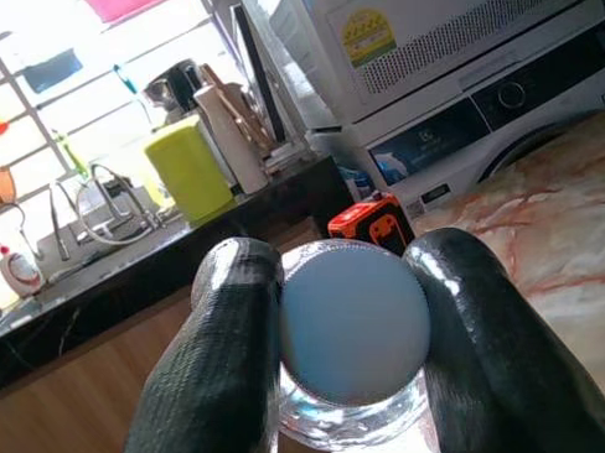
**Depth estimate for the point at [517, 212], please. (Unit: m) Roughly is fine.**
Approximately 0.60 m.

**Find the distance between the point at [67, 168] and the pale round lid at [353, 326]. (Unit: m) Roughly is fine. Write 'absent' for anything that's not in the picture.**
Estimated: 1.55 m.

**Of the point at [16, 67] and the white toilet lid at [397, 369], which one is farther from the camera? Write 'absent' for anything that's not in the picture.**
absent

